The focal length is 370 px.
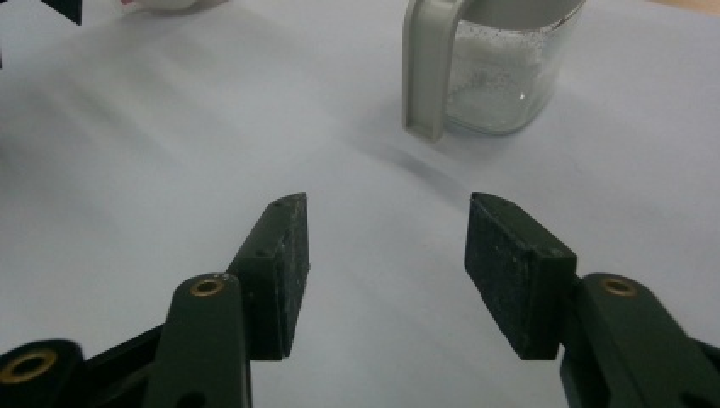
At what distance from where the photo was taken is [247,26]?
0.324 meters

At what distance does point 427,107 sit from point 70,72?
0.326 meters

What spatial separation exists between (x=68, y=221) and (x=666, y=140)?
349 mm

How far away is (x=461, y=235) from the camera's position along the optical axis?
7.26 inches

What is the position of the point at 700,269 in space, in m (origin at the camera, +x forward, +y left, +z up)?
(0.158, -0.147, -0.028)

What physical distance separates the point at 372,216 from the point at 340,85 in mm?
113

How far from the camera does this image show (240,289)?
2.67 inches

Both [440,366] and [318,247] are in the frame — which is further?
[318,247]

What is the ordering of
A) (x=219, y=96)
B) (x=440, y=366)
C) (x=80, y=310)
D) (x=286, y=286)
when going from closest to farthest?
(x=286, y=286), (x=440, y=366), (x=80, y=310), (x=219, y=96)

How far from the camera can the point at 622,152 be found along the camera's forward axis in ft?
0.648

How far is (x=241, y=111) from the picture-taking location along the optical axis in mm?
261

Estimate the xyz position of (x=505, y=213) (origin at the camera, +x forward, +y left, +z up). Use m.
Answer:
(0.089, -0.035, -0.002)

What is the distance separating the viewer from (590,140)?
0.672 ft

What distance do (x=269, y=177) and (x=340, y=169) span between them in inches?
1.71

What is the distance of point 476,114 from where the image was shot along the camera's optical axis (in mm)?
224

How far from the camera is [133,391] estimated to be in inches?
2.39

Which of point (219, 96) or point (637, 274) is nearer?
point (637, 274)

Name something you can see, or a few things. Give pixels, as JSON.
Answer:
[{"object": "jug", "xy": [495, 63]}]
